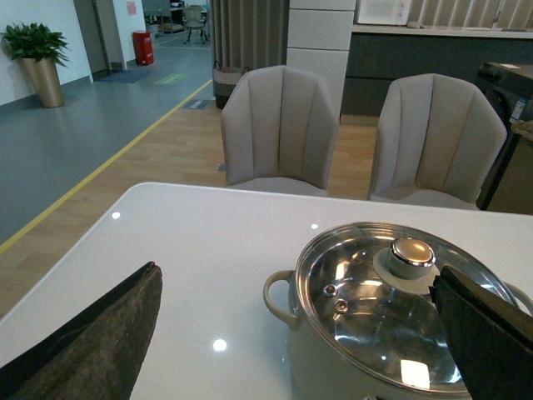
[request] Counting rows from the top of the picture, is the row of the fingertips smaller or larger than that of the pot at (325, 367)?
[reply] smaller
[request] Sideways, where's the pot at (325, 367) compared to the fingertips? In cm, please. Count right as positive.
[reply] +5.0
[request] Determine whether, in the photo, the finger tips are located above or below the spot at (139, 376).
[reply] above
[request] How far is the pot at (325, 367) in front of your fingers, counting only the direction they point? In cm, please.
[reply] 12.6
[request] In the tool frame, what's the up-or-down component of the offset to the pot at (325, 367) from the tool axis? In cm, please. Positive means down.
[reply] +23.3
